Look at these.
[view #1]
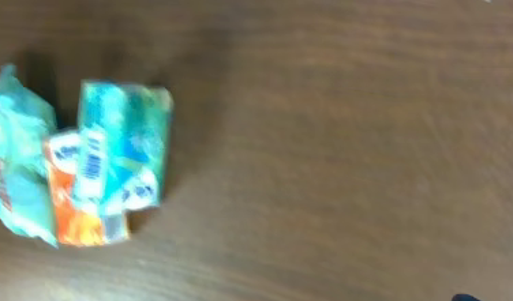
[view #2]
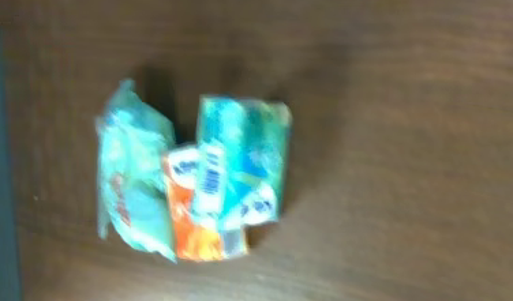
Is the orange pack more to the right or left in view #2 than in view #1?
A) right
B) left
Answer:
A
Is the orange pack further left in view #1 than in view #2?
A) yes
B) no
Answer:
A
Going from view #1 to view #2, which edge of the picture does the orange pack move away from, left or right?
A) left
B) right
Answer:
A
